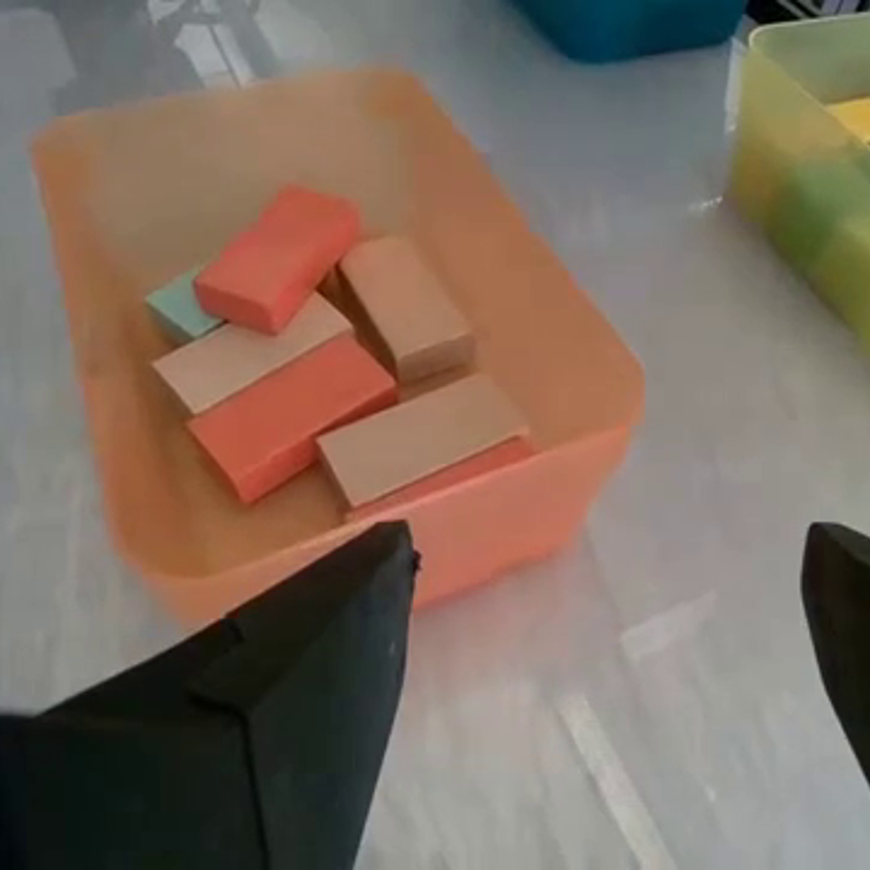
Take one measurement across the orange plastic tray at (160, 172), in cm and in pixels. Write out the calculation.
Physical size ≈ 12.6 cm
Opposite edges: (84, 393), (578, 292)
Apparent size = √((578 − 84)² + (393 − 292)²) = 504 px
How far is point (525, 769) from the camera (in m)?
0.201
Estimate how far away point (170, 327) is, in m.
0.265
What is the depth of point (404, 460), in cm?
23.6
